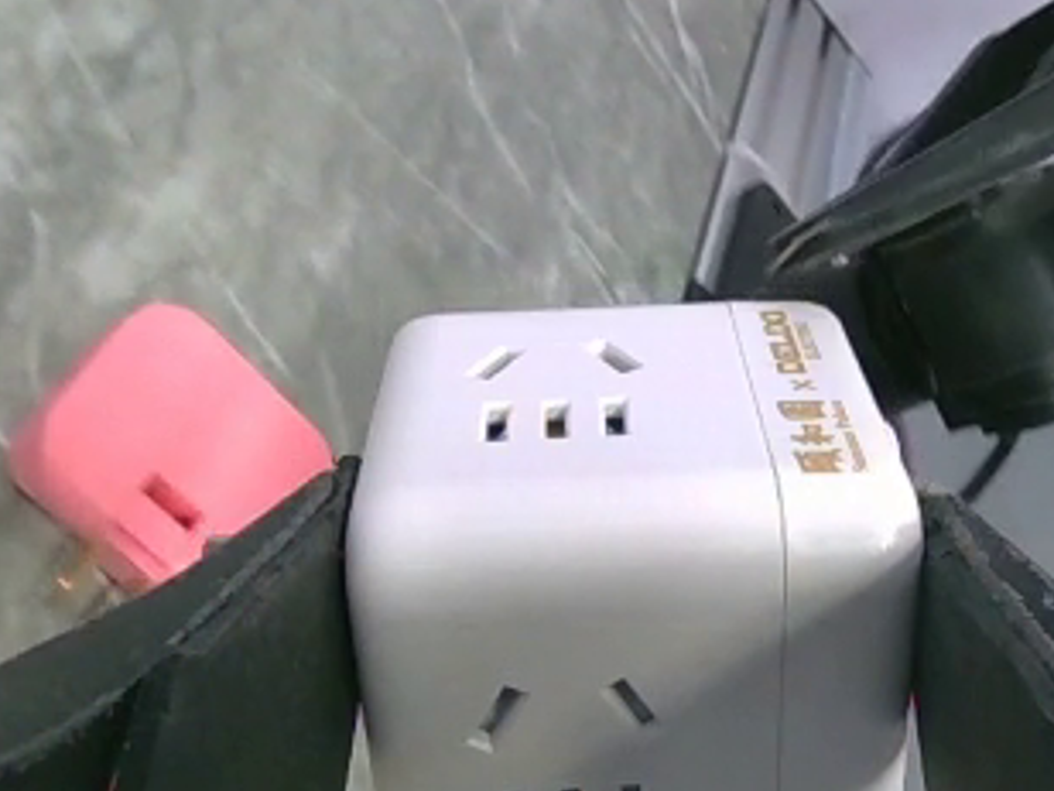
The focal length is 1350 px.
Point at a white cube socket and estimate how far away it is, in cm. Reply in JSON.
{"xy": [634, 604], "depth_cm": 13.0}
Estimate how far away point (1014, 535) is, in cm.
70.0
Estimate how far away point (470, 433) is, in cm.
14.0
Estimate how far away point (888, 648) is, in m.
0.14
